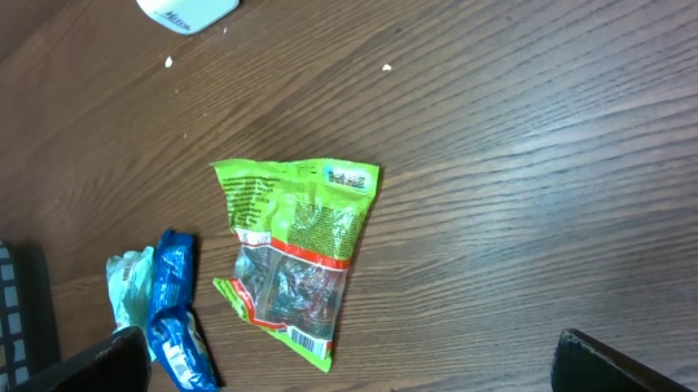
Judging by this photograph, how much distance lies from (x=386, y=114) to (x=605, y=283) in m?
0.201

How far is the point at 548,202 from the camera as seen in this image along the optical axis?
29.0 cm

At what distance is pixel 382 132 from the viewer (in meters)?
0.351

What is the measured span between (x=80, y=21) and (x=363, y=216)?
0.504m

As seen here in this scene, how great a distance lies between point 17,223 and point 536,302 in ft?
2.494

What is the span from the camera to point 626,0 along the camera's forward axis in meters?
0.267

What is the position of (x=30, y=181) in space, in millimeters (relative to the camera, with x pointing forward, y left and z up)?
(642, 492, 22)

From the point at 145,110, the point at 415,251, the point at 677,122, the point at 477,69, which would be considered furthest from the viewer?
the point at 145,110

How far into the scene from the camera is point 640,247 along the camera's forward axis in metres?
0.264

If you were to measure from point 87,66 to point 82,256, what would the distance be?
26.0 cm

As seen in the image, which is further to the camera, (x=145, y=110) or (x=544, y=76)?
(x=145, y=110)

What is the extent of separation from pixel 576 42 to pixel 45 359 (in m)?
0.736

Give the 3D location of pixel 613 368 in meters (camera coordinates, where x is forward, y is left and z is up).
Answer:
(0.073, -0.047, -0.030)

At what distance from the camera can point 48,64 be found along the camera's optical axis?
24.02 inches

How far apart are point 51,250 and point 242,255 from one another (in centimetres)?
40.5

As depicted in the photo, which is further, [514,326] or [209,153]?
[209,153]

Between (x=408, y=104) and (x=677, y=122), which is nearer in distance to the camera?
(x=677, y=122)

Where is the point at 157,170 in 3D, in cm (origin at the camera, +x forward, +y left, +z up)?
(49.3, 22.6, 3.0)

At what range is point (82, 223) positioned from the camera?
573 millimetres

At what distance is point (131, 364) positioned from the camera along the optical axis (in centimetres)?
8.8

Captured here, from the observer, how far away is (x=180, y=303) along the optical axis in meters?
0.451

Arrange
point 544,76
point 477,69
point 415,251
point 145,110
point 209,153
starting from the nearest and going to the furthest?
point 544,76
point 477,69
point 415,251
point 209,153
point 145,110

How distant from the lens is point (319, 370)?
38.6cm
